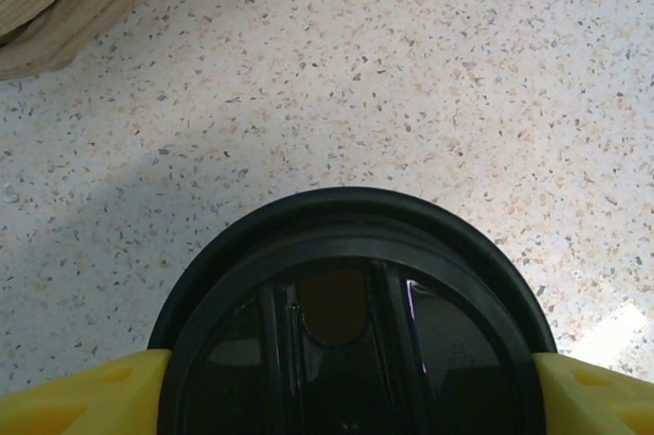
Q: Which direction along each gripper axis, and how far, to get the fingertips on the black lid? Use centimeters. Leave out the unit. Count right and up and forward as positive.
A: (0.0, 0.8, -0.3)
